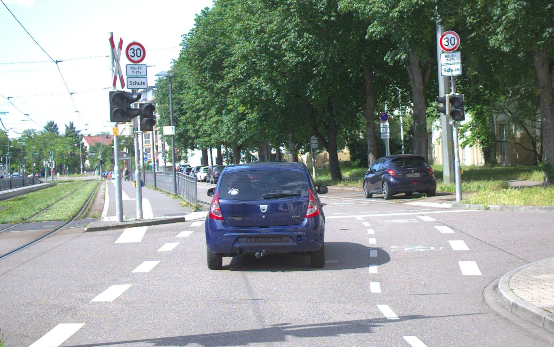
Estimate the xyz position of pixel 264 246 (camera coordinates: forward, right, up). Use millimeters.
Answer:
(13601, -150, -1047)

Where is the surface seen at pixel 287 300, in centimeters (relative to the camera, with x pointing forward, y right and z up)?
(1110, 13, -145)

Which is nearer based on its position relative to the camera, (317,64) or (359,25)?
(359,25)

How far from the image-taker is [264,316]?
32.8 ft

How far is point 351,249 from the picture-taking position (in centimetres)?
1658

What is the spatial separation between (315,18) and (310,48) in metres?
7.87

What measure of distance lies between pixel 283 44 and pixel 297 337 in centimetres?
3266

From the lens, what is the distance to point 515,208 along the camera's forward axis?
949 inches

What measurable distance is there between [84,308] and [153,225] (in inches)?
502

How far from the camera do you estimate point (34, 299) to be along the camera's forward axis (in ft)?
37.5

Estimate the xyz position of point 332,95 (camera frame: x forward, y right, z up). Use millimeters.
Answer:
(49777, 2883, 3693)

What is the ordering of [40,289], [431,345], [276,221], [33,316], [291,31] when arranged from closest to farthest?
[431,345]
[33,316]
[40,289]
[276,221]
[291,31]

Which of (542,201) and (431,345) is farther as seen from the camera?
(542,201)

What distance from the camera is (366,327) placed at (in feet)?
30.5

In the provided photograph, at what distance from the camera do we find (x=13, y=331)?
9.26 m

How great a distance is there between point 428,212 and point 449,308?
46.5 ft

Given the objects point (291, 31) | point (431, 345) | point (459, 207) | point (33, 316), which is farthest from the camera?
point (291, 31)

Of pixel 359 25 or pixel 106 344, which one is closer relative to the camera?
pixel 106 344

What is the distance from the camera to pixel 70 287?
12.5m

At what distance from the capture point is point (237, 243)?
1354cm

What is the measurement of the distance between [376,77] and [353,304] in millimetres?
38388

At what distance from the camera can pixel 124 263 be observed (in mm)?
15309

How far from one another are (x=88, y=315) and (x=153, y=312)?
27.2 inches
